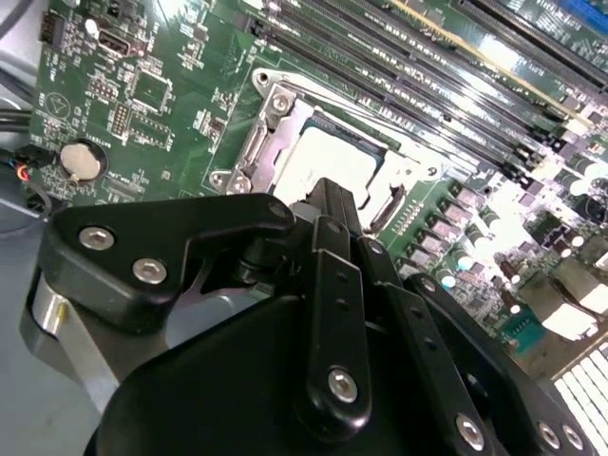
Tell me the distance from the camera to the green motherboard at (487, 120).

17.5cm

